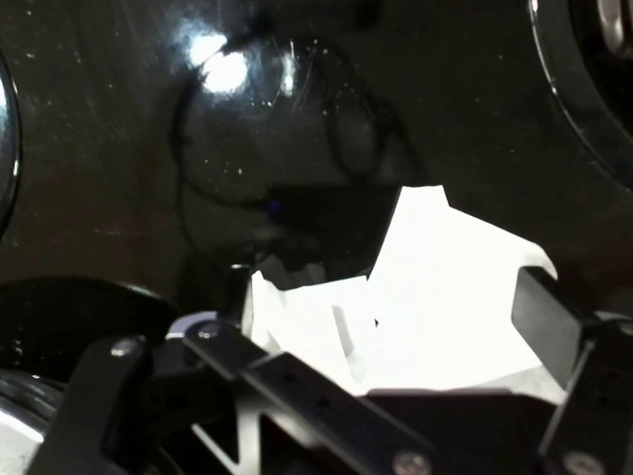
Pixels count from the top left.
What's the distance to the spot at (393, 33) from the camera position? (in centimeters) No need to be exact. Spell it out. twenty-one centimetres
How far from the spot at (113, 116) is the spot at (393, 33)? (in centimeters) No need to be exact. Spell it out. thirteen centimetres
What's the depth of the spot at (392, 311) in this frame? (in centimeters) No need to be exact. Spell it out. twenty-two centimetres
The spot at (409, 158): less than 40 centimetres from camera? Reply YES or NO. YES
